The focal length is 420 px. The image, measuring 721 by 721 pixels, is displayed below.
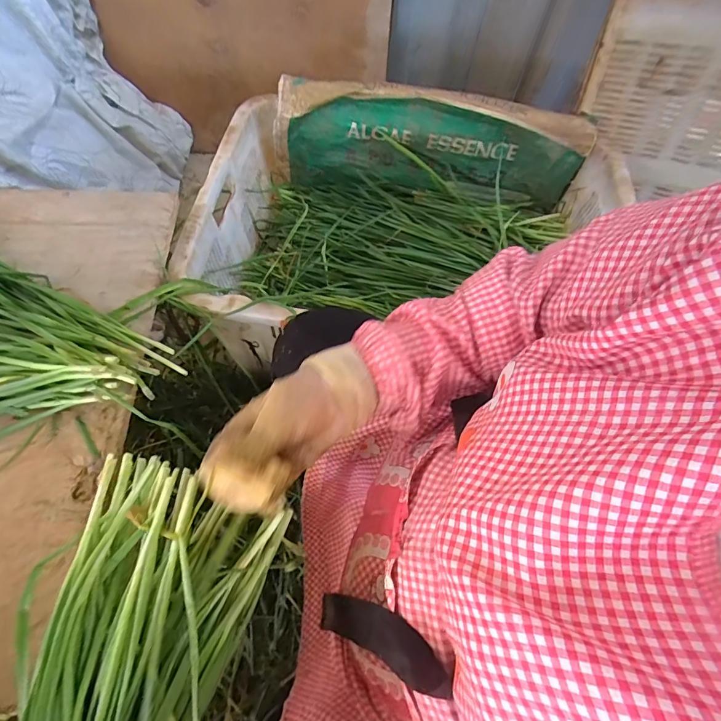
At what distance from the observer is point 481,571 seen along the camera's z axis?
0.191m

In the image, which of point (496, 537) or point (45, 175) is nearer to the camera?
point (496, 537)

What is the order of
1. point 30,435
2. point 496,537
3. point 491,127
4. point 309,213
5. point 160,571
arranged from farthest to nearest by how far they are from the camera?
point 309,213
point 491,127
point 30,435
point 160,571
point 496,537

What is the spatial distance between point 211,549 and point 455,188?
760 millimetres

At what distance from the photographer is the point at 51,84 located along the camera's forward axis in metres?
0.863

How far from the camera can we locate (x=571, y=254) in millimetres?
306

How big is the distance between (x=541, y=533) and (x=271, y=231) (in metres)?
0.767

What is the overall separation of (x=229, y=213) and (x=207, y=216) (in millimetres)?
92

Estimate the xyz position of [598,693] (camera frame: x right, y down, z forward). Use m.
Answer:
(0.079, 0.110, 0.141)

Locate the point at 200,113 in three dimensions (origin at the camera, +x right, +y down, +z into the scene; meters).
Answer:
(-0.414, -0.641, 1.101)

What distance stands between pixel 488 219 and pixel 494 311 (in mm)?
541

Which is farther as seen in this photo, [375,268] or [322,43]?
[322,43]

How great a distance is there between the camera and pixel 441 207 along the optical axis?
82.9 cm

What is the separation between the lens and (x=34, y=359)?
1.366ft

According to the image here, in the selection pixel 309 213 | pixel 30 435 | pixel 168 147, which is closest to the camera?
pixel 30 435

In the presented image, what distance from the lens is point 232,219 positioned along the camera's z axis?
0.721 meters

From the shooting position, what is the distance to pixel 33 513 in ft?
1.331

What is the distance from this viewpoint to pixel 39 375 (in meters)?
0.419

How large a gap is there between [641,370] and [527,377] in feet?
0.182

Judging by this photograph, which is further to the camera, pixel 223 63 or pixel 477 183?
pixel 223 63

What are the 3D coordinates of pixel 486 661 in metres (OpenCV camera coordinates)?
(0.051, 0.122, 0.173)

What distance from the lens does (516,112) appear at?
69.5cm

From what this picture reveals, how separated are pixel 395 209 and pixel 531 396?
677 millimetres
